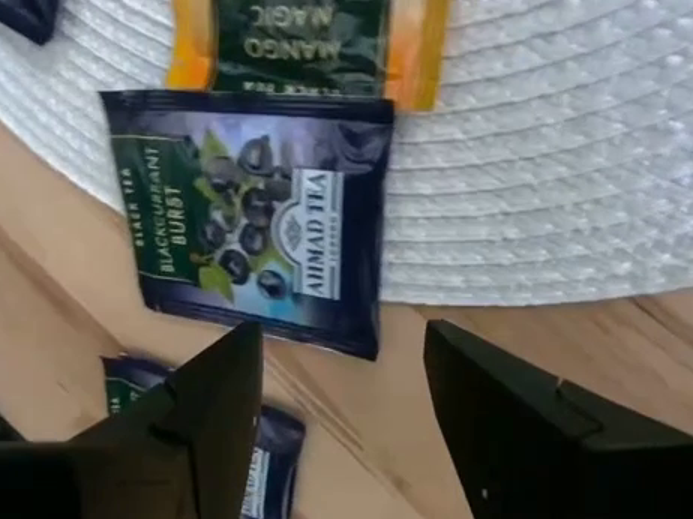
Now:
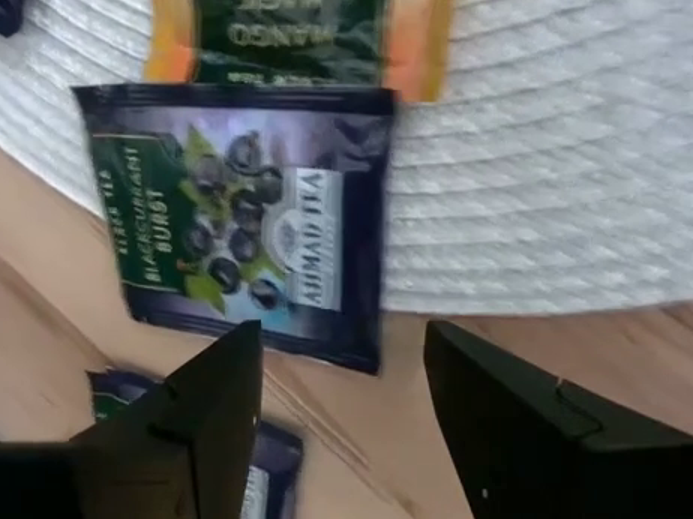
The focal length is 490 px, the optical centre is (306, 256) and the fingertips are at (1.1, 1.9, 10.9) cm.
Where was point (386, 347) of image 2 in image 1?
[383, 335]
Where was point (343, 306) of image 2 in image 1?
[342, 296]
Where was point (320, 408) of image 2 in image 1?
[321, 393]
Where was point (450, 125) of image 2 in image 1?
[442, 133]
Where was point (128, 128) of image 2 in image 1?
[149, 130]
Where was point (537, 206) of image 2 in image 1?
[521, 207]
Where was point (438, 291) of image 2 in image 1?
[430, 284]
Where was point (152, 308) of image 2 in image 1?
[165, 297]
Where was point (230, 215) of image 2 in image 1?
[241, 211]
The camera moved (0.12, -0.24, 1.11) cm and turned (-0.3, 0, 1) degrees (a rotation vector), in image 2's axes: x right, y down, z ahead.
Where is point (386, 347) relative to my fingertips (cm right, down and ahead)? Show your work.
In image 1: (383, 335)
Lens distortion: small
With the camera's turn undone = (383, 335) rotated by (0.3, 0, -1) degrees = (384, 331)
Shift in y = 331 - 347 = -16 px
Pixels from centre = 331 - 256 = 75 px
Depth = (focal length * move down - pixels from centre * move ahead) / shift = (490 * (-0.24) - 75 * 1.11) / (-16) = (-117.6 - 83.25) / (-16) = -200.85 / (-16) = 12.6 cm
Right of the camera = (x - centre x) * depth / focal length = (386 - 306) * 12.6 / 490 = 2.1 cm
Down from the camera = (y - centre y) * depth / focal length = (347 - 256) * 12.6 / 490 = 2.3 cm
Offset = (right, down, depth) - fingertips = (2.1, 2.3, 12.6) - (1.1, 1.9, 10.9) = (1.0, 0.4, 1.7) cm
Between the fingers? maybe
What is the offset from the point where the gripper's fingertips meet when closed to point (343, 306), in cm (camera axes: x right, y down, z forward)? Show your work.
In image 1: (342, 296)
Lens distortion: small, but there's too little parallax to triangulate reliably
Depth by eye: about 12.0 cm
Right of the camera = (x - centre x) * depth / focal length = (343 - 306) * 12.0 / 490 = 0.9 cm
Down from the camera = (y - centre y) * depth / focal length = (306 - 256) * 12.0 / 490 = 1.2 cm
Offset = (right, down, depth) - fingertips = (0.9, 1.2, 12.0) - (1.1, 1.9, 10.9) = (-0.2, -0.7, 1.1) cm
Between the fingers? maybe
